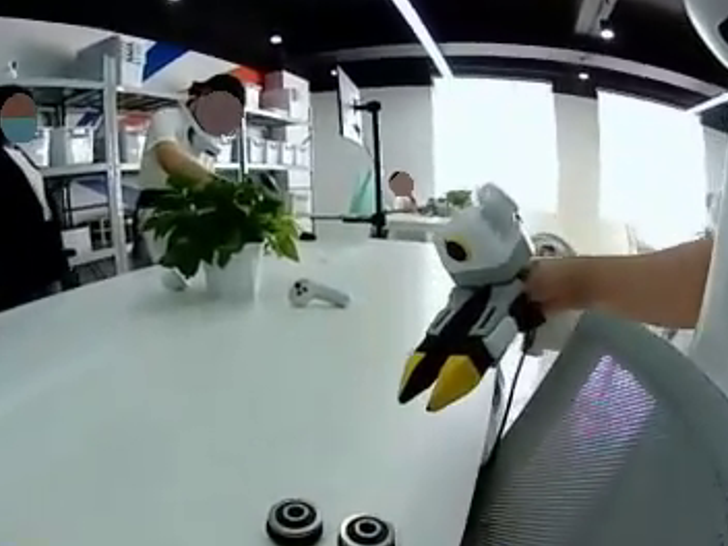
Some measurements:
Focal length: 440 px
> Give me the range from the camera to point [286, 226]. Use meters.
About 1.011 meters from the camera.
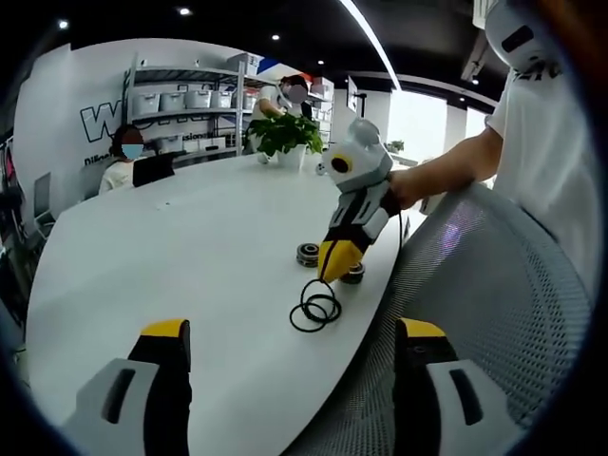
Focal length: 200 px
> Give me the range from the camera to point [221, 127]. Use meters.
About 2.656 meters from the camera.
